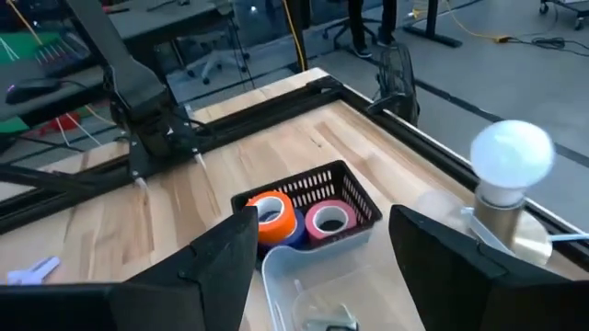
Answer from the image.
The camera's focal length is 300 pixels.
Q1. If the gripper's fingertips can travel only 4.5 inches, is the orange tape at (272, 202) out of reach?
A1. yes

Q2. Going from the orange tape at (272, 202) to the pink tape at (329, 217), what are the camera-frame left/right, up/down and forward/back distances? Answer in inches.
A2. right: 2.8 inches, then down: 0.8 inches, then forward: 0.3 inches

